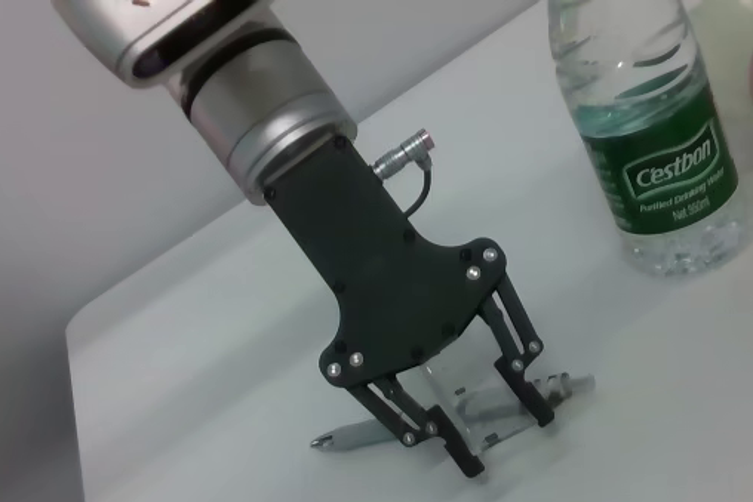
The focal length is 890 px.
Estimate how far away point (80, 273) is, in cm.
79.0
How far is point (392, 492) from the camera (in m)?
0.41
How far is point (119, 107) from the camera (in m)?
0.76
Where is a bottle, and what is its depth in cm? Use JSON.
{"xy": [632, 74], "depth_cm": 37.1}
